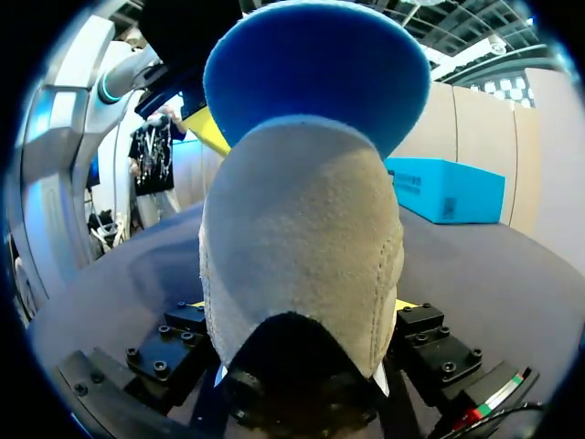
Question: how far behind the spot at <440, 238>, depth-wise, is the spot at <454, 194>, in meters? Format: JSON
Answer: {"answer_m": 0.048}

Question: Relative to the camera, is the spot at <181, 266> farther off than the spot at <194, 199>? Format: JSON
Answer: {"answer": false}

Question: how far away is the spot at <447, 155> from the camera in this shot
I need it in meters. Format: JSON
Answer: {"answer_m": 1.464}

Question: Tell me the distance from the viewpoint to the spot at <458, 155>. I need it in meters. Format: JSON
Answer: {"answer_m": 1.421}

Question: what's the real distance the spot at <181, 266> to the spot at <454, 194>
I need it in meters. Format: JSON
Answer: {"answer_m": 0.515}

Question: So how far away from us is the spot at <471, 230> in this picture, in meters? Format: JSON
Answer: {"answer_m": 0.309}

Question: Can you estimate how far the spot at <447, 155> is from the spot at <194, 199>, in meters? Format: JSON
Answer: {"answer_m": 2.796}

